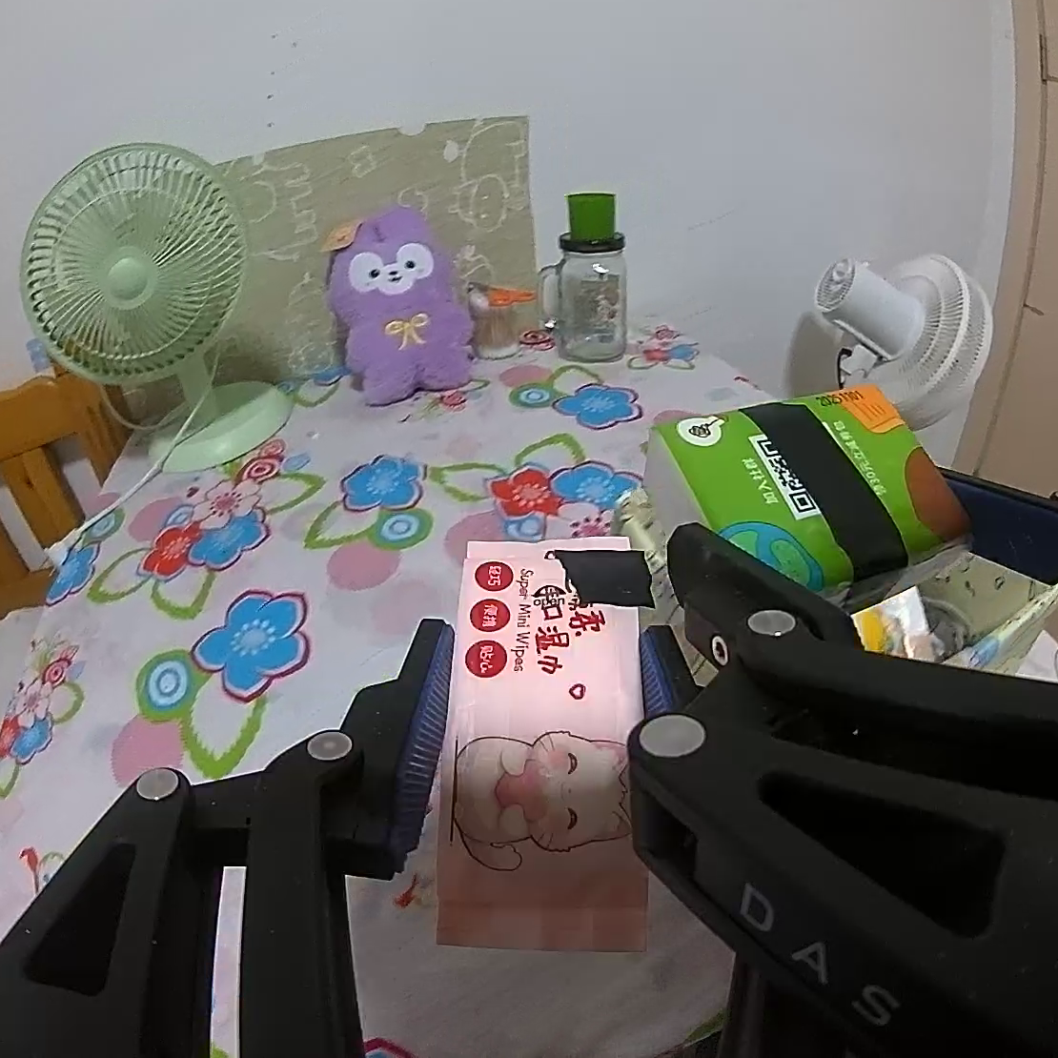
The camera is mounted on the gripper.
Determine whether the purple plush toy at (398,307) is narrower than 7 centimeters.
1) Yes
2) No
2)
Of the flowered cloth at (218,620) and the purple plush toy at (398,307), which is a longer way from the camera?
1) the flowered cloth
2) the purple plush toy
2)
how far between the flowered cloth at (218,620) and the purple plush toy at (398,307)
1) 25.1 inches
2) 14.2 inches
2)
